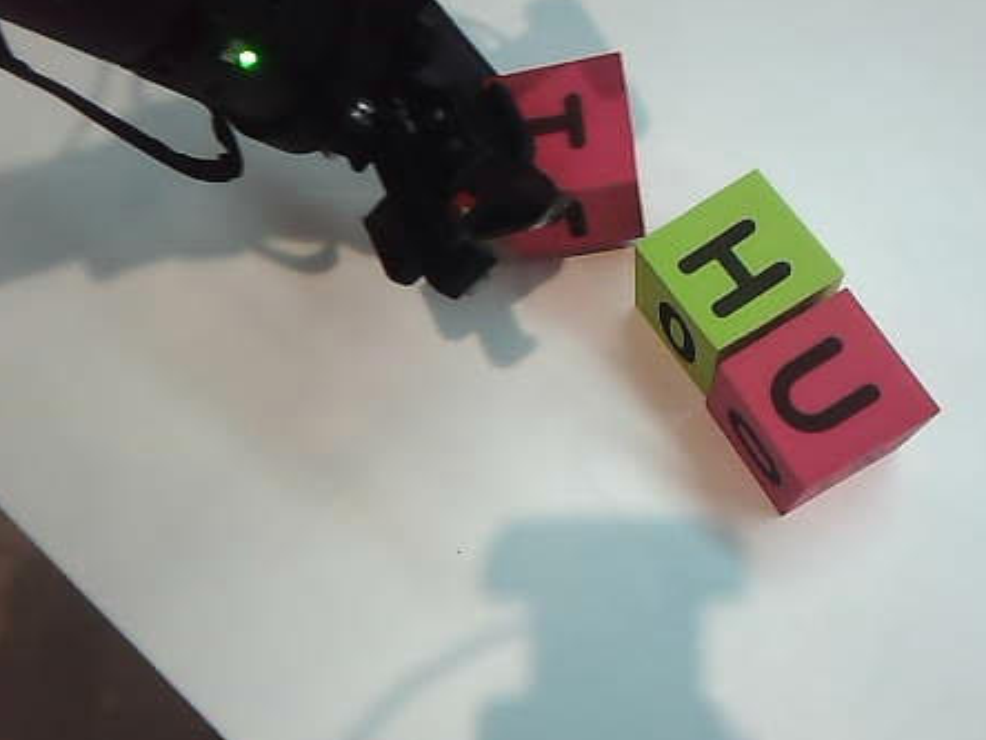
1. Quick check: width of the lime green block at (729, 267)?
For the lime green block at (729, 267), the width is 6.4 centimeters.
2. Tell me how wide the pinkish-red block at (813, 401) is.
The breadth of the pinkish-red block at (813, 401) is about 6.3 centimeters.
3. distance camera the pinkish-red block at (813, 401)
Looking through the camera, the pinkish-red block at (813, 401) is about 32.5 centimeters away.
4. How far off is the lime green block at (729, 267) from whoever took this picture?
The estimated depth of the lime green block at (729, 267) from the camera is 34.4 centimeters.
